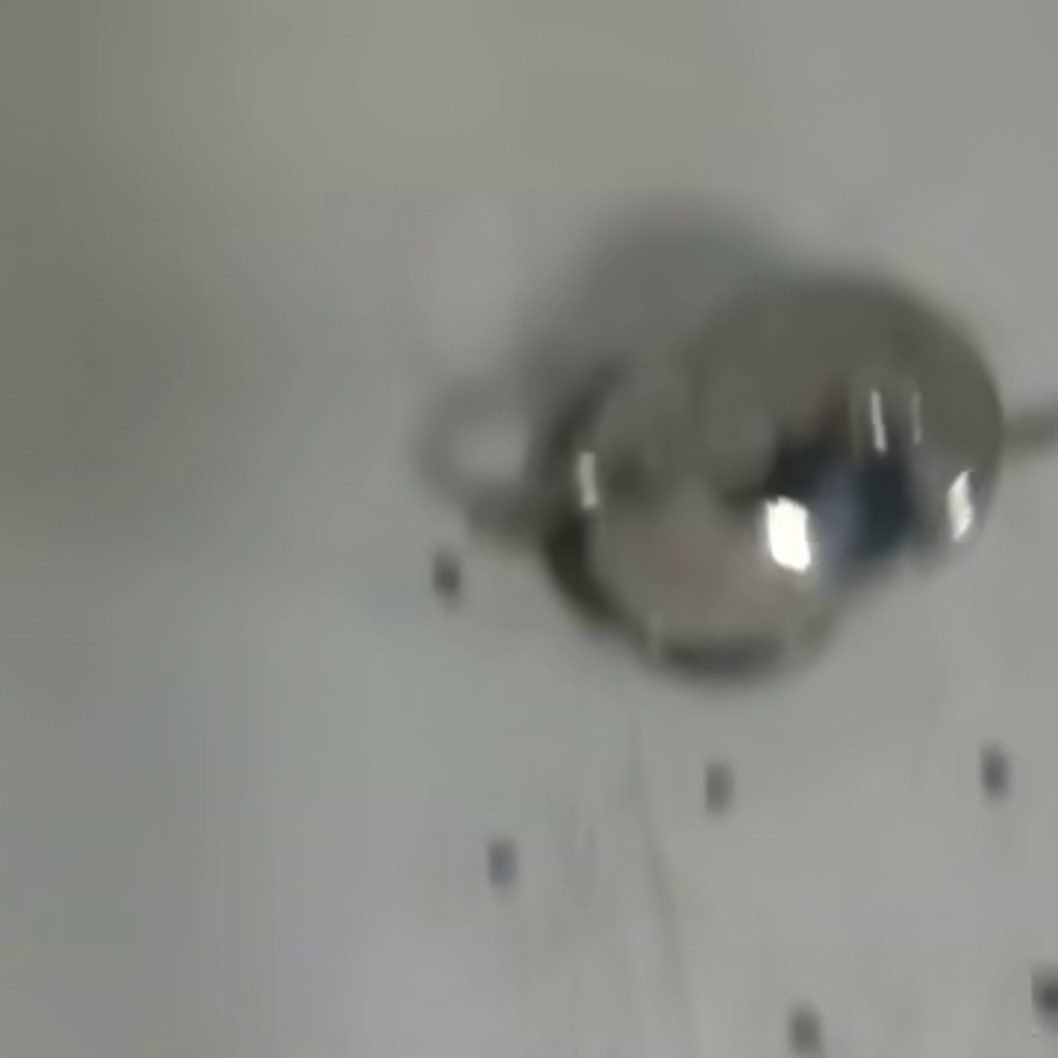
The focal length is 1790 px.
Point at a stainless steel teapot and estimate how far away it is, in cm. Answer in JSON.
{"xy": [708, 552], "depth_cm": 43.2}
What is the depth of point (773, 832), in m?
0.465
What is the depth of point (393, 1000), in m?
0.442
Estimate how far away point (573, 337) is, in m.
0.490
